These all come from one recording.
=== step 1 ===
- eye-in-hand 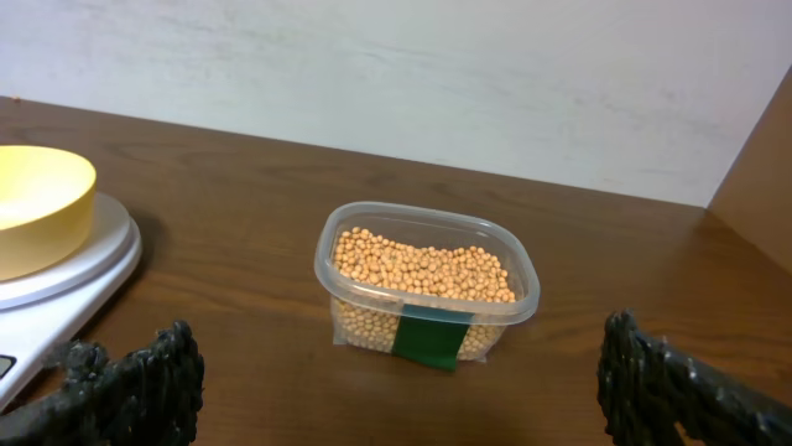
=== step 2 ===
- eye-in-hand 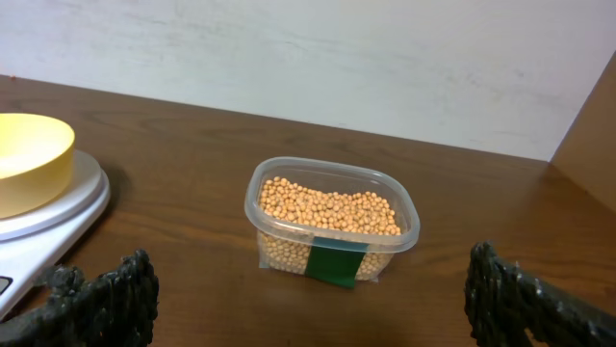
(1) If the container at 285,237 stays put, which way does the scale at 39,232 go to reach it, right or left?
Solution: right
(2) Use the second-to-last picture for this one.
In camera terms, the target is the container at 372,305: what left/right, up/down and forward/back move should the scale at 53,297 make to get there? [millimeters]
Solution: right: 214, down: 1, back: 13
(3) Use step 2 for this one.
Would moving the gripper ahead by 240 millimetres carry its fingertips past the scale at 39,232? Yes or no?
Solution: yes
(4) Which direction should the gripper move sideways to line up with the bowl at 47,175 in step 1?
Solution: left
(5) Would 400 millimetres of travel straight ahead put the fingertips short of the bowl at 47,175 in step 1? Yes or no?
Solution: no
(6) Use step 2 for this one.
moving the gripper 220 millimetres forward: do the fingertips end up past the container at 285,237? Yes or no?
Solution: yes
